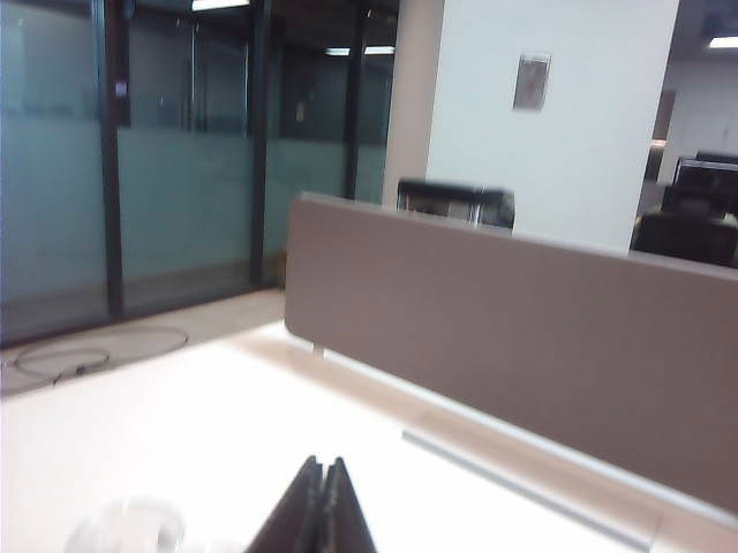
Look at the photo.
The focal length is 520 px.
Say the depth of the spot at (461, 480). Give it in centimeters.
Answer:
The spot at (461, 480) sits about 75.6 centimeters away.
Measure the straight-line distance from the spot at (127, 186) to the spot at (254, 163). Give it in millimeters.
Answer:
I'd say 901 millimeters.
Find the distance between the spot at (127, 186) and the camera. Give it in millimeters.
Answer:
Roughly 3005 millimeters from the viewpoint.
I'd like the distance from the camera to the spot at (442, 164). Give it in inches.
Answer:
The spot at (442, 164) sits about 89.5 inches away.
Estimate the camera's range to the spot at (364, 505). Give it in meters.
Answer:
Approximately 0.686 meters.
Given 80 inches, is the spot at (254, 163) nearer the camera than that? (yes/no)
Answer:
No
